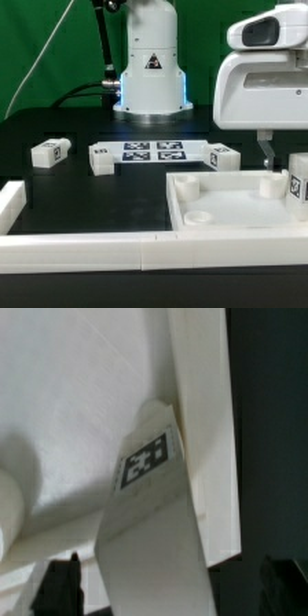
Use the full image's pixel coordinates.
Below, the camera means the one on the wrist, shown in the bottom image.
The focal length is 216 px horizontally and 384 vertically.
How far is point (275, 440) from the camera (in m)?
0.15
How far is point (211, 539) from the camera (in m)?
0.14
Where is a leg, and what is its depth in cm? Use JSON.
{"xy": [149, 528], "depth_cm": 6.4}
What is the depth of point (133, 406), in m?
0.14
